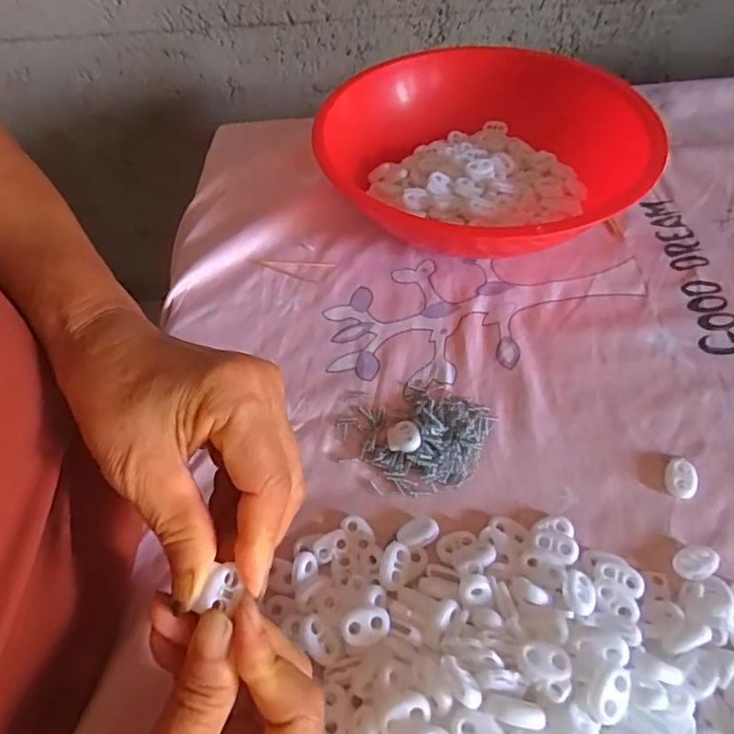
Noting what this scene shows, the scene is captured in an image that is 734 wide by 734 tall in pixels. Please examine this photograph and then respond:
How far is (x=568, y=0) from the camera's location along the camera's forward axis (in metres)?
0.65

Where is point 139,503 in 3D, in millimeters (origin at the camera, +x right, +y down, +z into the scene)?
(-90, 53, 224)

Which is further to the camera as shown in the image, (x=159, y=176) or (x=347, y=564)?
(x=159, y=176)

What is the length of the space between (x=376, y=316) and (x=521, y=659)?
0.744 ft

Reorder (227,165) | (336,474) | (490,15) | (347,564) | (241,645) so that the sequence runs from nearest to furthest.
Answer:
(241,645)
(347,564)
(336,474)
(227,165)
(490,15)

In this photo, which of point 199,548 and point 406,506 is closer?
point 199,548

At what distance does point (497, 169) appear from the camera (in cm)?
41.9

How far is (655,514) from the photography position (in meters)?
0.32

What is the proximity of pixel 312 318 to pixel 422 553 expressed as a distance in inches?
7.05

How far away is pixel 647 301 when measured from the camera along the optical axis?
403 millimetres

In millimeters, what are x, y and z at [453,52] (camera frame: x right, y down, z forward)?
(77, -281, 478)

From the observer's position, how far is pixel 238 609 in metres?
0.22

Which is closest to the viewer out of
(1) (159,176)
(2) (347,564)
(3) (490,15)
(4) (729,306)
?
(2) (347,564)

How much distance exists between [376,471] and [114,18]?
2.128 feet

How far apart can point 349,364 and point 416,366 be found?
0.04 m

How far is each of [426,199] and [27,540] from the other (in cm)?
31.9

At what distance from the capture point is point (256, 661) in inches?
8.42

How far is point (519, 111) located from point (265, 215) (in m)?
0.24

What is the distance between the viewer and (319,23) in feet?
2.15

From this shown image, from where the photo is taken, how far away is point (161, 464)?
0.734 ft

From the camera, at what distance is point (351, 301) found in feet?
1.35

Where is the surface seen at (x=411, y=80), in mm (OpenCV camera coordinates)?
(38, -246, 459)

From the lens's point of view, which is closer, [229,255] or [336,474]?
[336,474]
